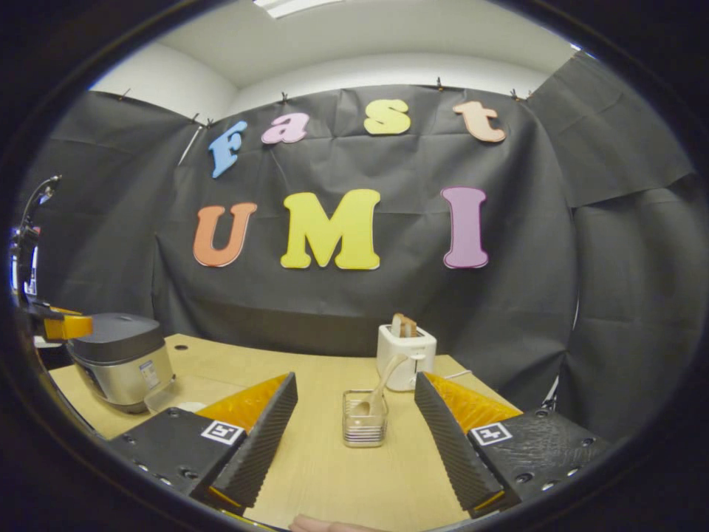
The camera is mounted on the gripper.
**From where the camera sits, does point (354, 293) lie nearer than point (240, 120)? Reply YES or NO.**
YES

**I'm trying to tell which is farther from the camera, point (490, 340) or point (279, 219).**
Point (279, 219) lies farther out.

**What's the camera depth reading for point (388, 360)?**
Depth: 56.5 cm.

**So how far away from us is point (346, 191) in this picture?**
Maybe 85.9 cm.

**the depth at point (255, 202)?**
Point (255, 202) sits about 96.0 cm away.

